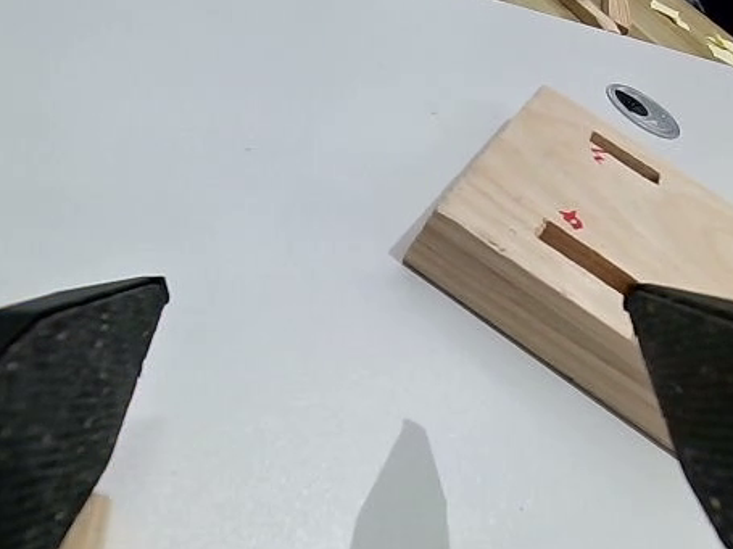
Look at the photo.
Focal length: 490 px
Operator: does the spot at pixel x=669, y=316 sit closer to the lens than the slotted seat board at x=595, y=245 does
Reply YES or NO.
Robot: YES
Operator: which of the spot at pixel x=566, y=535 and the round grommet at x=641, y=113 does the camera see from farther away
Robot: Probably the round grommet at x=641, y=113.
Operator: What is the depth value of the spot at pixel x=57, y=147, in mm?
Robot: Depth: 158 mm.
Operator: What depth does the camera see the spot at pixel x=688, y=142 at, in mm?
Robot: Roughly 347 mm.
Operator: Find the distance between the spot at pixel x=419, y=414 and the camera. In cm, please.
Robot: Close to 13.8 cm.
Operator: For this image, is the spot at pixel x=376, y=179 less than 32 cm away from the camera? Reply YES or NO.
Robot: YES
